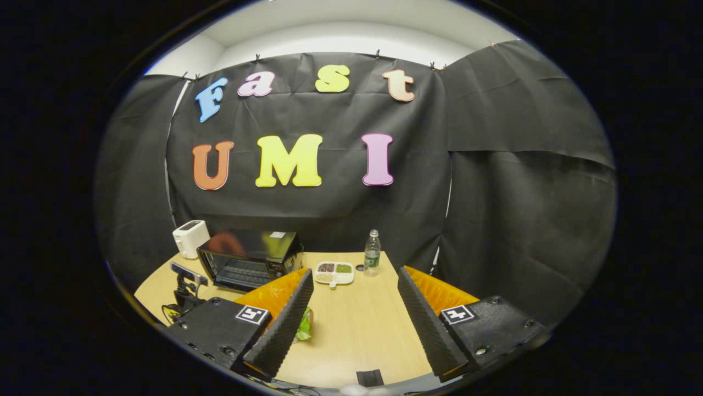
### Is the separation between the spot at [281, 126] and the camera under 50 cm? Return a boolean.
False

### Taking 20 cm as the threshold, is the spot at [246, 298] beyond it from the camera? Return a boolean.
False

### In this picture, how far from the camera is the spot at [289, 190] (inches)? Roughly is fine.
32 in, roughly.

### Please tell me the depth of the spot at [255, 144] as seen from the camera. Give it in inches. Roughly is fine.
30 in from the camera.

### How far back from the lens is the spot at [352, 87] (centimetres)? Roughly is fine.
About 77 cm from the camera.

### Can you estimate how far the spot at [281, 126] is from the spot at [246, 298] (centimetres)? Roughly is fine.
It comes to 89 cm.

